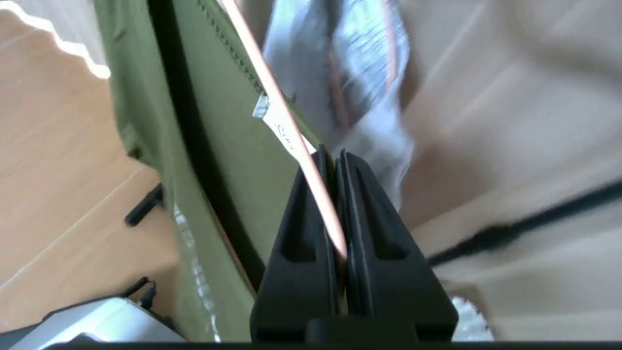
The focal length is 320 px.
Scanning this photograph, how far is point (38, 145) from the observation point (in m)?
1.172

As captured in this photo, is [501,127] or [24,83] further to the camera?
[24,83]

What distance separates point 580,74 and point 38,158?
61.48 inches

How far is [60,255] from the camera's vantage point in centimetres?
101.8

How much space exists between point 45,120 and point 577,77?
1618mm

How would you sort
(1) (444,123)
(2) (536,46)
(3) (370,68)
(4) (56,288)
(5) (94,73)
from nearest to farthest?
(3) (370,68)
(2) (536,46)
(1) (444,123)
(4) (56,288)
(5) (94,73)

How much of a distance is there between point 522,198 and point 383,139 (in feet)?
1.693

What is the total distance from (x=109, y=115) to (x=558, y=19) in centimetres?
143.7

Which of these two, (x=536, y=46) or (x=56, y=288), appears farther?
(x=56, y=288)

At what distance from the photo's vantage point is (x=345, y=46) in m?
0.329

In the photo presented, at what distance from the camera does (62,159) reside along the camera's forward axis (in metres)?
1.166

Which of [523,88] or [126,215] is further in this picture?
[126,215]

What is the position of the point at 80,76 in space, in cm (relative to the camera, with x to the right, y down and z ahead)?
(-97.1, -42.3, 131.0)

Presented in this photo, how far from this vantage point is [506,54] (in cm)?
45.3

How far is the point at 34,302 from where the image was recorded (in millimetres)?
952

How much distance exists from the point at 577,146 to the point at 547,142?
0.126ft

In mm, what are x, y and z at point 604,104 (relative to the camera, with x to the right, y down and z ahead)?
(401, -97, 419)

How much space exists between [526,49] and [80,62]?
160.6cm

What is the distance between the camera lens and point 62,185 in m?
1.127

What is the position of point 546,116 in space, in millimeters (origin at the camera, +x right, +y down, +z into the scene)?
(366, -92, 476)

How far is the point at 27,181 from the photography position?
1.110 meters

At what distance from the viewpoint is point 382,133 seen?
0.250 m

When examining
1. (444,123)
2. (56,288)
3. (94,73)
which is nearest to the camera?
(444,123)
